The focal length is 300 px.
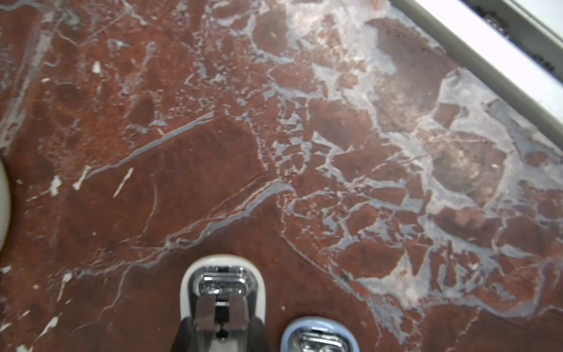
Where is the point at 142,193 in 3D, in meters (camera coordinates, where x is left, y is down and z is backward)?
(0.062, 0.007, -0.122)

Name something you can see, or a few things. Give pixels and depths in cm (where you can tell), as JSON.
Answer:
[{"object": "white-based stapler", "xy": [222, 264]}, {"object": "blue-based stapler", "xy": [320, 347], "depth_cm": 11.6}]

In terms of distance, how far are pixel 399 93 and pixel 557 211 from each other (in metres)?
0.062

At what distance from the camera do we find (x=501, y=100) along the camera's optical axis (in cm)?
11.9

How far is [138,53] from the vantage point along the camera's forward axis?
11.9 centimetres

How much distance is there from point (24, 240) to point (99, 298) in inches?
1.85

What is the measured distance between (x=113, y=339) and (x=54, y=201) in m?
0.066

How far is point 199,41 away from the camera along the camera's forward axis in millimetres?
118

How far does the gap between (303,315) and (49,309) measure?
11.9cm

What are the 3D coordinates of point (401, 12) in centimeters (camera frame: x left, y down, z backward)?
(-4.2, -5.6, -11.7)

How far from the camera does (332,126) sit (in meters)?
0.119

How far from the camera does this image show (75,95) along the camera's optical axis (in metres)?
0.120

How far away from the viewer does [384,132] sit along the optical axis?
0.119 m

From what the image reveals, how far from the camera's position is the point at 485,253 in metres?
0.121

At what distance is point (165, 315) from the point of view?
125 millimetres
